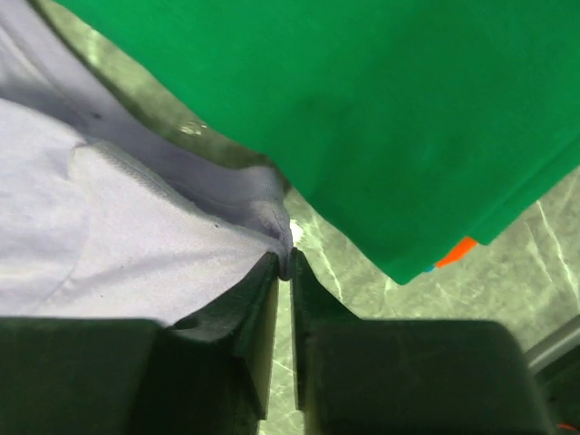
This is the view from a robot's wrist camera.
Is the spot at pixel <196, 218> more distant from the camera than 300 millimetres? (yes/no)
no
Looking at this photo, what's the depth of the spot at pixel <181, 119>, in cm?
18.5 centimetres
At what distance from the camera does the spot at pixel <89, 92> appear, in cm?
17.6 centimetres
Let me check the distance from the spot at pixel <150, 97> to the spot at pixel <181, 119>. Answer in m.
0.018 metres
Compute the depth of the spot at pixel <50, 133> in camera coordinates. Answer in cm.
16.7 centimetres
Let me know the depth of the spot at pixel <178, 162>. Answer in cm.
18.4 centimetres
